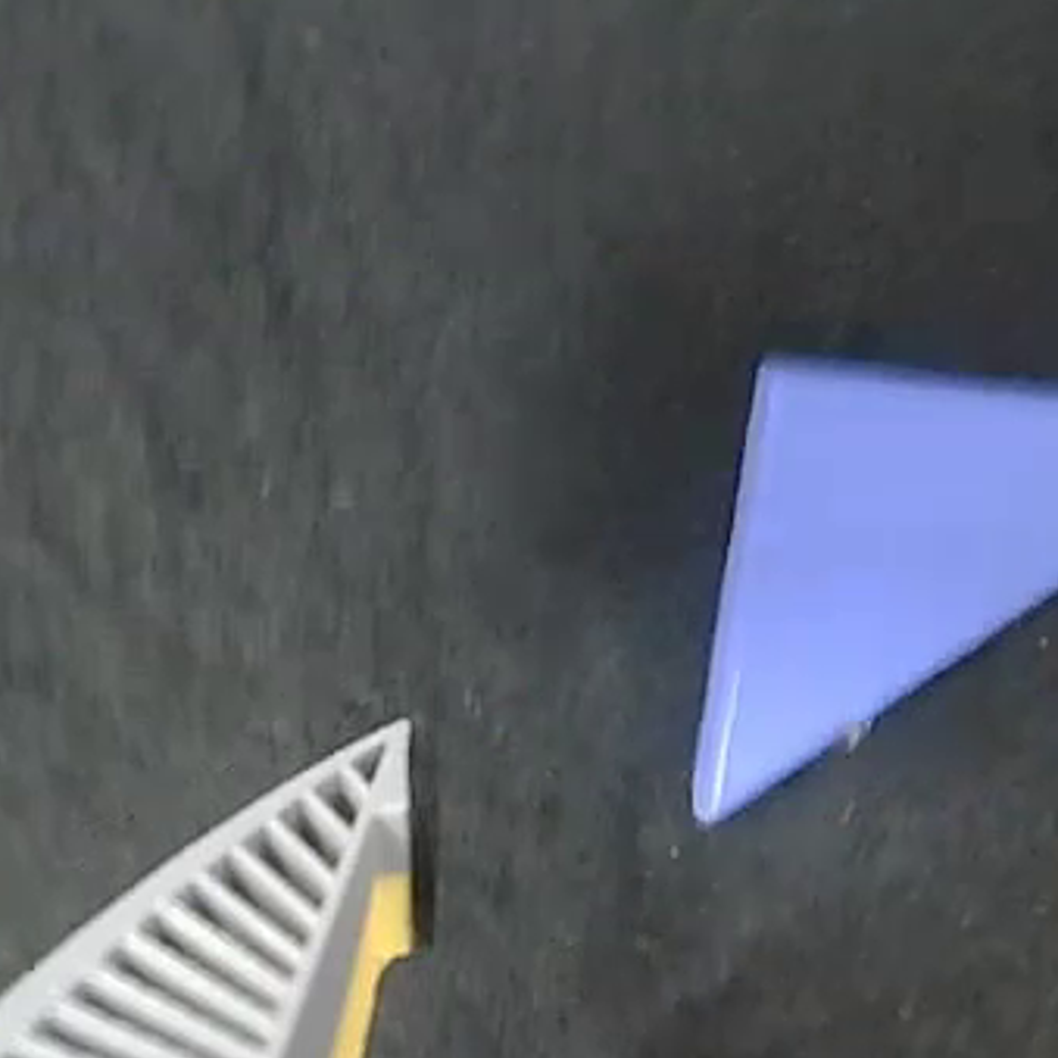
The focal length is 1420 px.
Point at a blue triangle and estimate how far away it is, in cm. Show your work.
Pixel: (912, 507)
Edge pixels: (805, 360), (992, 632)
Apparent size = sqrt((992 - 805)^2 + (632 - 360)^2) = 330 px
True size: about 3.1 cm
Depth = focal length * true size / apparent size = 1420 * 3.1 / 330 = 13.3 cm
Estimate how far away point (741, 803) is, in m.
0.150
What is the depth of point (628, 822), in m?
0.151
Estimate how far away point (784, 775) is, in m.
0.148
